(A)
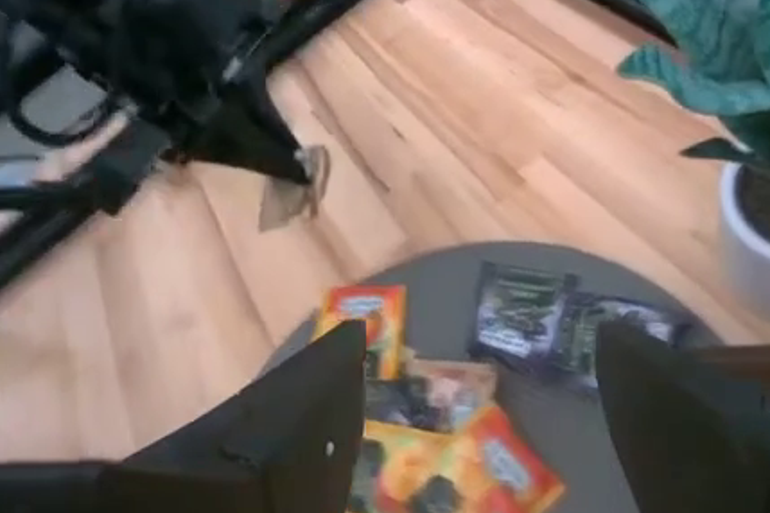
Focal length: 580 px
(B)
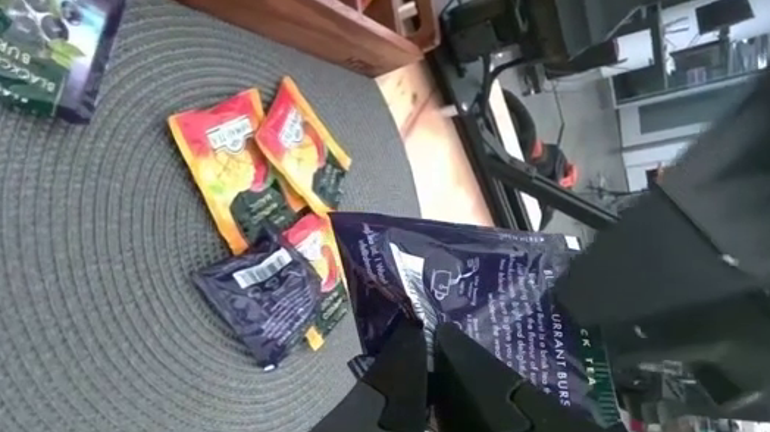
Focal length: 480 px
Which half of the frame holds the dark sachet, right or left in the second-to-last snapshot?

Right.

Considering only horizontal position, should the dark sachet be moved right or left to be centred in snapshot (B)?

Right.

